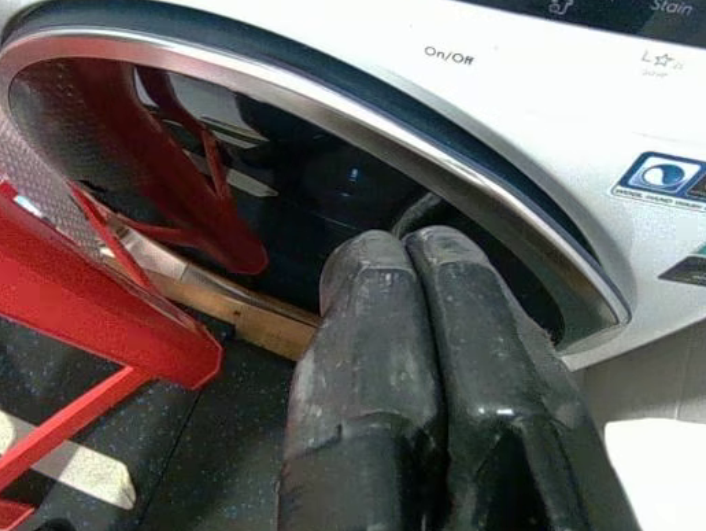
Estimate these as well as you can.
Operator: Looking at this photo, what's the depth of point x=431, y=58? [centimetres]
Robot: 19.8 cm
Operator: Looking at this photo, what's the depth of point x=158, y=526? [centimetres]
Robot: 63.7 cm
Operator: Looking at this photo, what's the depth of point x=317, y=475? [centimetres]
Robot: 6.4 cm
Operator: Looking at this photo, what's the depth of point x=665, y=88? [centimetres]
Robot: 17.7 cm
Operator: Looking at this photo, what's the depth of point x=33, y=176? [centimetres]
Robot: 44.3 cm
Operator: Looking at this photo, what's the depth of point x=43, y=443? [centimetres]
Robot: 52.7 cm
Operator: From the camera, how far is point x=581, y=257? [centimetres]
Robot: 24.9 cm
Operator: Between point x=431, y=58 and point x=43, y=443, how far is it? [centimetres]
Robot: 53.1 cm
